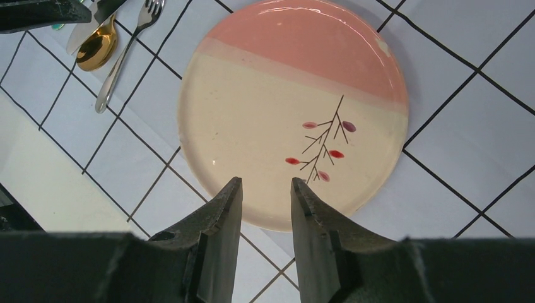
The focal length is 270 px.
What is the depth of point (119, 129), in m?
0.306
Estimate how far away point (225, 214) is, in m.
0.091
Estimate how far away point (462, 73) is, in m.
0.217
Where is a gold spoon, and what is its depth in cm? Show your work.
Location: (97, 48)
Endpoints: (79, 67), (115, 31)
Span in pixels = √((115 − 79)² + (67 − 31)²) = 51 px
Real span ≈ 5.4 cm
Distance from the camera = focal length × real span / span in pixels = 270 × 5.4 / 51 = 28.6 cm
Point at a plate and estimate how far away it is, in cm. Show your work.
Location: (294, 103)
Endpoints: (180, 140), (404, 83)
Span in pixels = √((404 − 180)² + (140 − 83)²) = 231 px
Real span ≈ 21.0 cm
Distance from the camera = focal length × real span / span in pixels = 270 × 21.0 / 231 = 24.5 cm
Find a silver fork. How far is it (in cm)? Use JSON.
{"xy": [146, 20], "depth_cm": 28.3}
